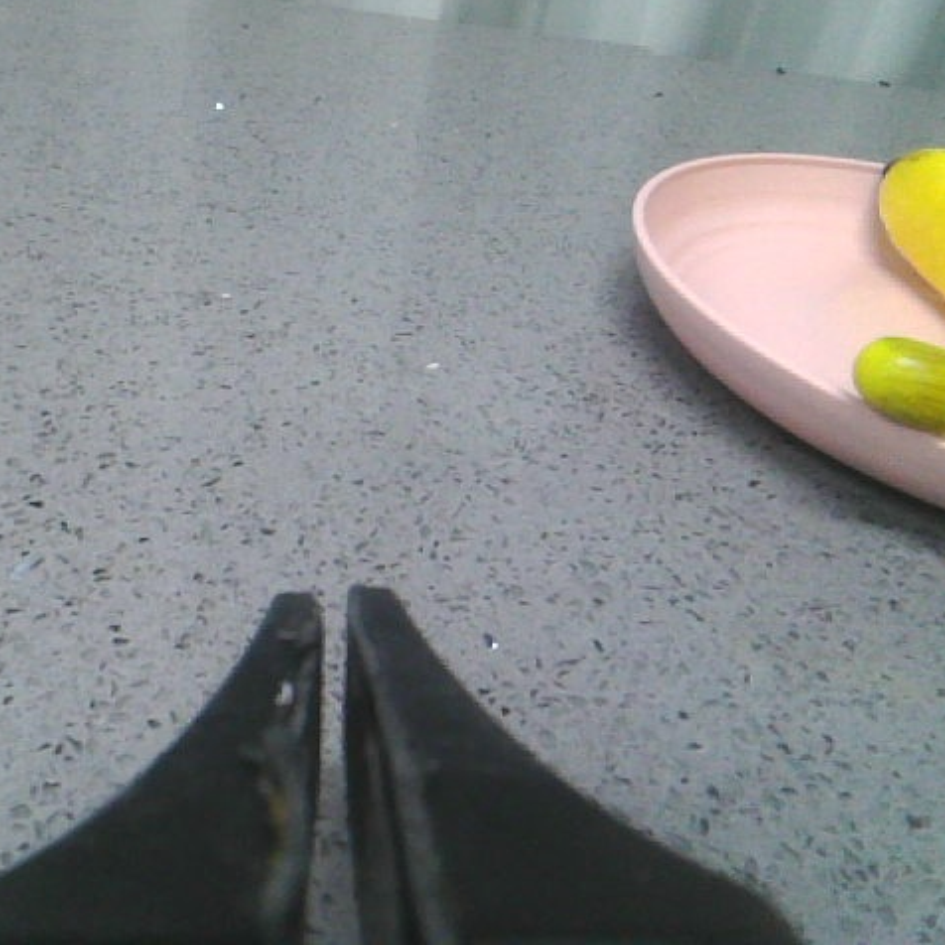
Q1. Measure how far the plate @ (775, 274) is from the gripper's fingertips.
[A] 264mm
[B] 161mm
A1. A

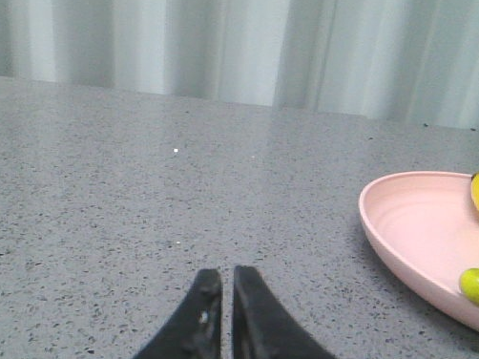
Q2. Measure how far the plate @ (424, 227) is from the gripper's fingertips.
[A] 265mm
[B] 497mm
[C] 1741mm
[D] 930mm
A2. A

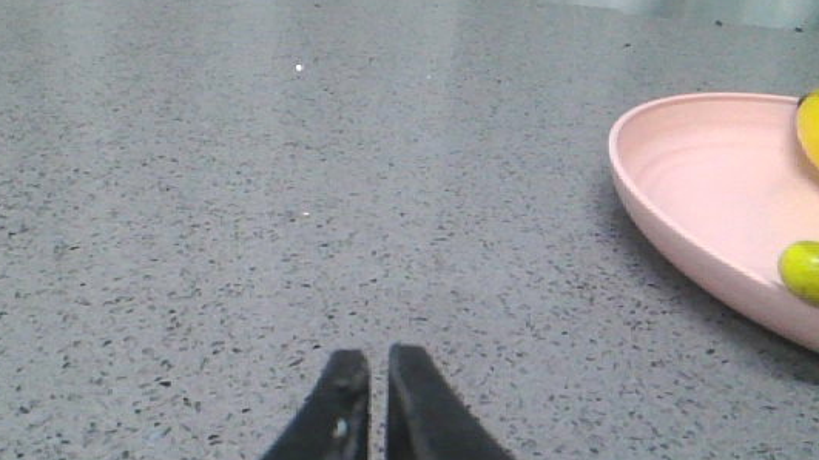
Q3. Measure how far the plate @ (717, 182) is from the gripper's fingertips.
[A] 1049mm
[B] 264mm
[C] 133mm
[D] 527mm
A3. B

